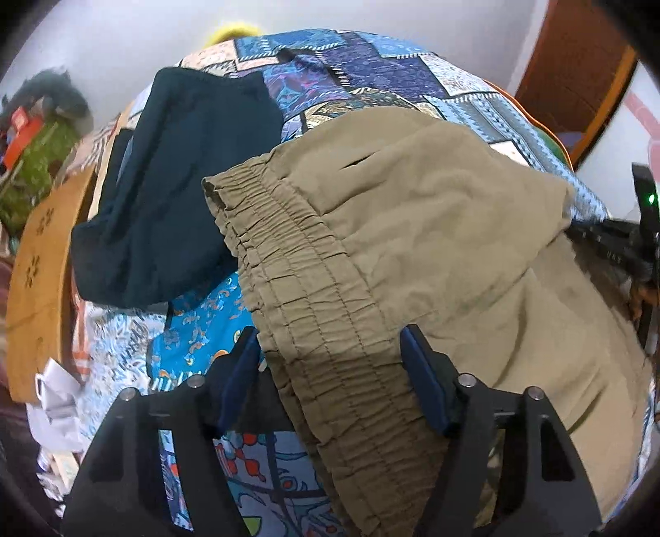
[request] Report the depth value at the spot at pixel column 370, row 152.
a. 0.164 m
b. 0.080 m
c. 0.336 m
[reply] a.
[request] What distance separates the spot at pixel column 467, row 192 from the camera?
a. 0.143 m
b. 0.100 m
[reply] a.
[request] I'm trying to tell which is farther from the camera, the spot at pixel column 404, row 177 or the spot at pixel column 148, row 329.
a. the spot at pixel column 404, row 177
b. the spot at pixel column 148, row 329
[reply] b.
